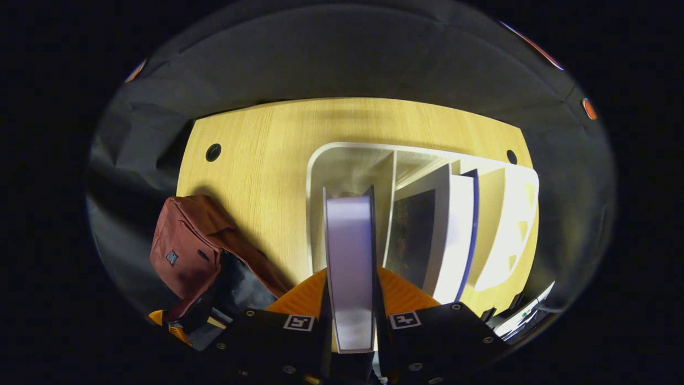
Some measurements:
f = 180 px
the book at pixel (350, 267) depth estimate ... 11.1 cm
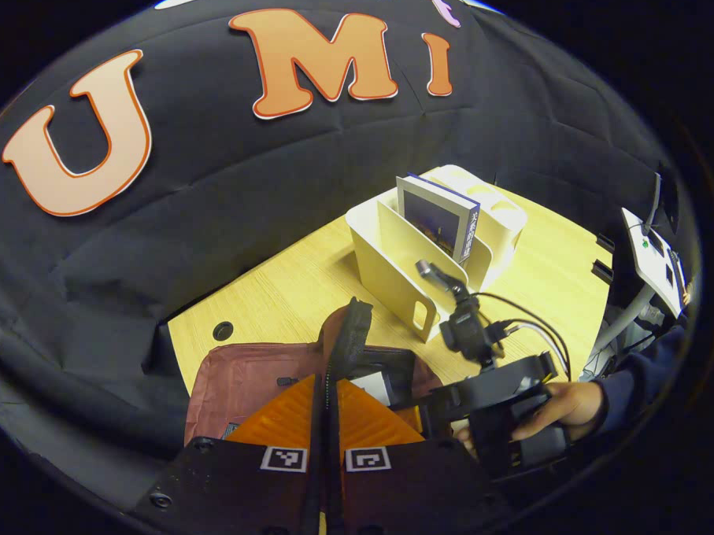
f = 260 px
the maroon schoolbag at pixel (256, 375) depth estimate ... 33.2 cm
